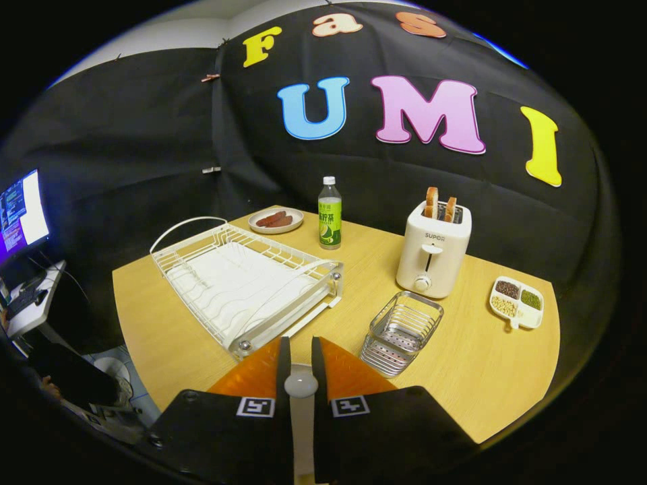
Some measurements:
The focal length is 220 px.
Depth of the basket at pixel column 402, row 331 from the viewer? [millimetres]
Its depth is about 306 millimetres.
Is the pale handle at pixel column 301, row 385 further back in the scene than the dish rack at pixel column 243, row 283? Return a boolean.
false
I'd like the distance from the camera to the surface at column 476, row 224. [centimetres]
About 58.6 centimetres.
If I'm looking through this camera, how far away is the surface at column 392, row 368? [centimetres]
About 21.7 centimetres.
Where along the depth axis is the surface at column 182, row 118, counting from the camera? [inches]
The depth is 29.0 inches.
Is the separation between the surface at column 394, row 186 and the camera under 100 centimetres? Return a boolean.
true
